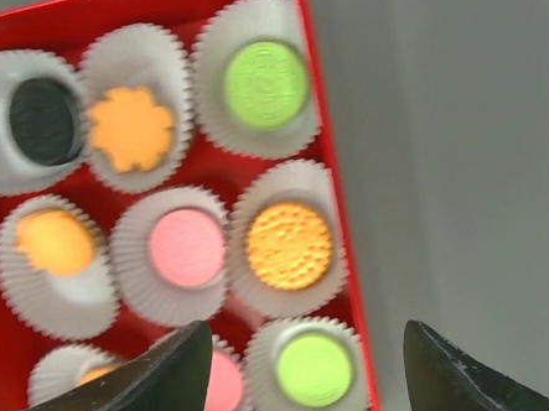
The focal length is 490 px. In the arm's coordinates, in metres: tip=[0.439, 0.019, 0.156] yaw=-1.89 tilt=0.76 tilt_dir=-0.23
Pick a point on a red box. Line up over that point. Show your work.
Red box: at (176, 0)
Spot straight below the gripper: (328, 277)
Offset right in the picture ≈ -0.072 m
Offset up in the picture ≈ 0.135 m
Picture right, in the arm's axes = (cos(yaw), sin(yaw)) = (cos(-1.89), sin(-1.89)) = (-0.314, -0.949)
Picture up, in the arm's axes = (-sin(yaw), cos(yaw)) = (0.949, -0.314)
Move = offset right * picture right + offset up * picture up = -0.072 * (-0.314, -0.949) + 0.135 * (0.949, -0.314) = (0.151, 0.026) m
Target = tip + move = (0.439, 0.019) + (0.151, 0.026) = (0.590, 0.045) m
Distance to move = sqrt(0.151^2 + 0.026^2) = 0.153 m
Lined up before moving (within 0.02 m)? 0.153 >= 0.02, so no
